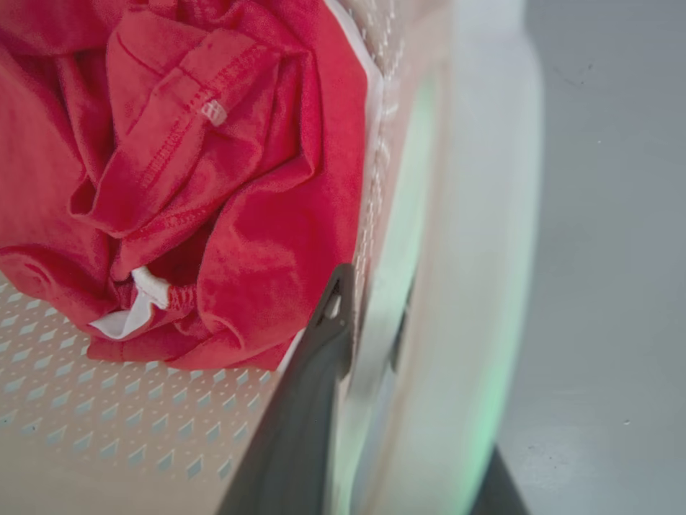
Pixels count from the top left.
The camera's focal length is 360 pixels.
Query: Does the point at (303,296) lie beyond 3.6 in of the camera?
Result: yep
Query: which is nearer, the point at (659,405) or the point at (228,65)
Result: the point at (228,65)
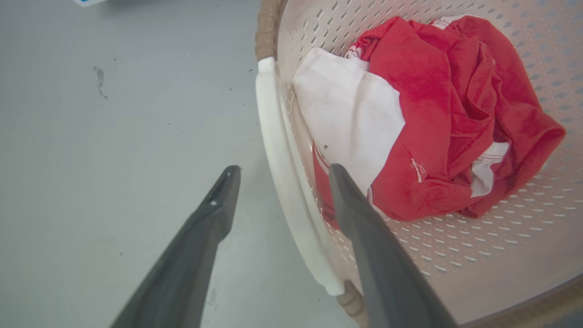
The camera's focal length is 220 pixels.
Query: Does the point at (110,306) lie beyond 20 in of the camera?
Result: nope
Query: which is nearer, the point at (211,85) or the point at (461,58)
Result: the point at (461,58)
